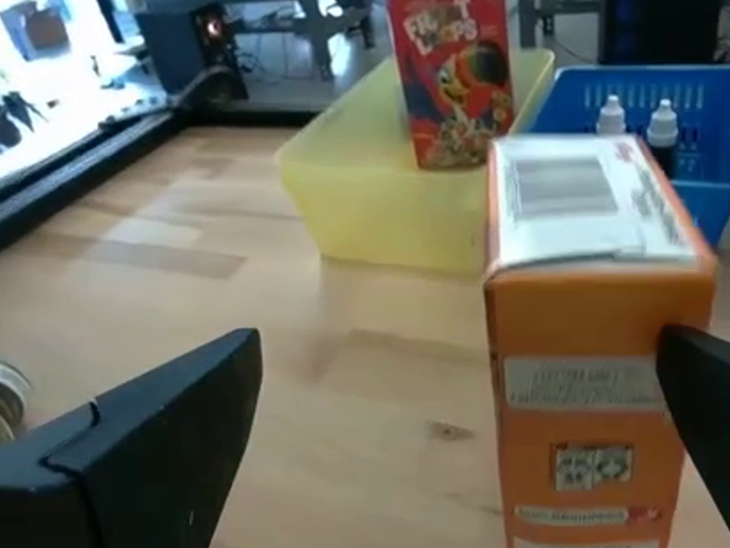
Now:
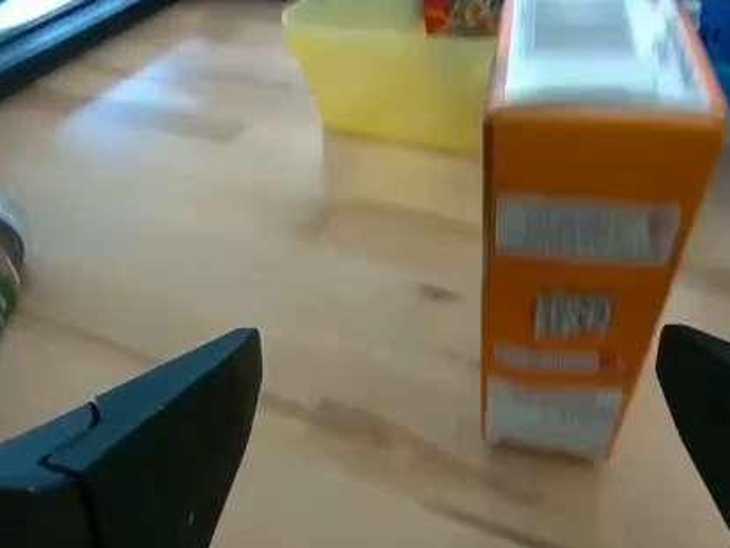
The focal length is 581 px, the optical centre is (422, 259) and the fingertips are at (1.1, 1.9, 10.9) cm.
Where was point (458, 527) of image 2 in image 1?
out of view
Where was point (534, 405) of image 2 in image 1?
out of view
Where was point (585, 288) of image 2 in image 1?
[603, 439]
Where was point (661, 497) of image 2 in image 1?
out of view
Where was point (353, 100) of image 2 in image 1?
[349, 230]
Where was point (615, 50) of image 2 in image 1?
[597, 209]
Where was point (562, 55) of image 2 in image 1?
[548, 216]
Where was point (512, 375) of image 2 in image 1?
[538, 532]
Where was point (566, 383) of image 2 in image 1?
[596, 540]
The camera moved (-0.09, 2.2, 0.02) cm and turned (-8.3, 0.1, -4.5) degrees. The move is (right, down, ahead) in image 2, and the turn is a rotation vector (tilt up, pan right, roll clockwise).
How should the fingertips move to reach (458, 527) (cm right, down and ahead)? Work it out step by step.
In image 1: out of view, so can't triangulate
Estimated depth: about 17.5 cm
Right of the camera = (x - centre x) * depth / focal length = (458 - 422) * 17.5 / 581 = 1.1 cm
Down from the camera = (y - centre y) * depth / focal length = (527 - 259) * 17.5 / 581 = 8.1 cm
From the fingertips = (right, down, depth) - fingertips = (1.1, 8.1, 17.5) - (1.1, 1.9, 10.9) = (0.0, 6.2, 6.6) cm
Between the fingers? no
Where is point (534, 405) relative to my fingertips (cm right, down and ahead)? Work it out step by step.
In image 1: out of view, so can't triangulate
Estimated depth: about 16.2 cm
Right of the camera = (x - centre x) * depth / focal length = (534 - 422) * 16.2 / 581 = 3.1 cm
Down from the camera = (y - centre y) * depth / focal length = (405 - 259) * 16.2 / 581 = 4.1 cm
From the fingertips = (right, down, depth) - fingertips = (3.1, 4.1, 16.2) - (1.1, 1.9, 10.9) = (2.0, 2.2, 5.3) cm
Between the fingers? no
